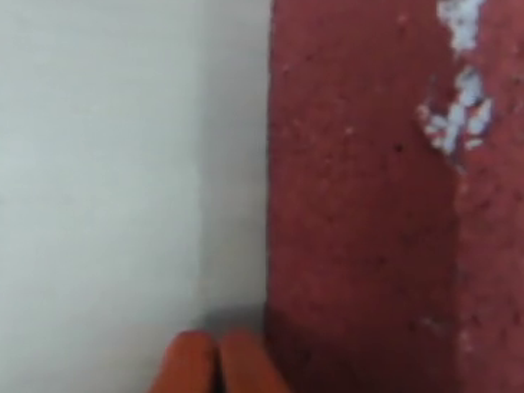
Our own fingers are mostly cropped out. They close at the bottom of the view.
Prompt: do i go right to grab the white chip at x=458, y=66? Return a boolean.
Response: True

